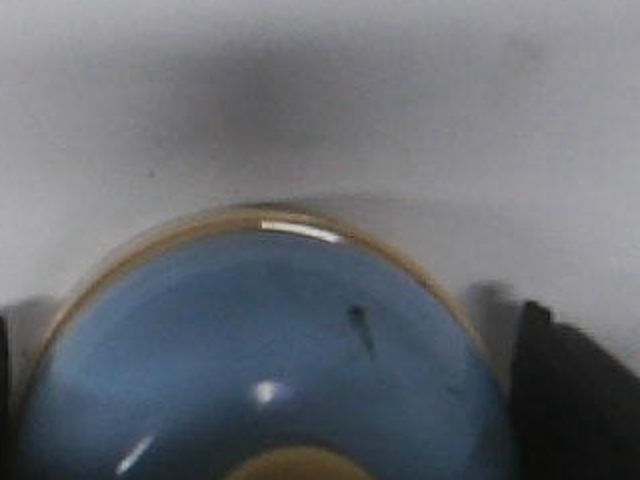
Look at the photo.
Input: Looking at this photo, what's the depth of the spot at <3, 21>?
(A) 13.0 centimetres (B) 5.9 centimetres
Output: A
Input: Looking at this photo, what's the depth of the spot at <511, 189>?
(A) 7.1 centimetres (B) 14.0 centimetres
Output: B
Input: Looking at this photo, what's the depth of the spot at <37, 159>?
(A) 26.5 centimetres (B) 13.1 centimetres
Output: B
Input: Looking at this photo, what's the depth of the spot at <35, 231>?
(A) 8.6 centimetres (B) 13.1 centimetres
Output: B
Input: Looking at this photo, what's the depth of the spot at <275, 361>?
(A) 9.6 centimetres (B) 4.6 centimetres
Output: A
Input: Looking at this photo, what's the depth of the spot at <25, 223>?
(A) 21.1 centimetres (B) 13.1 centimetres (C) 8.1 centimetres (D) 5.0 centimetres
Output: B
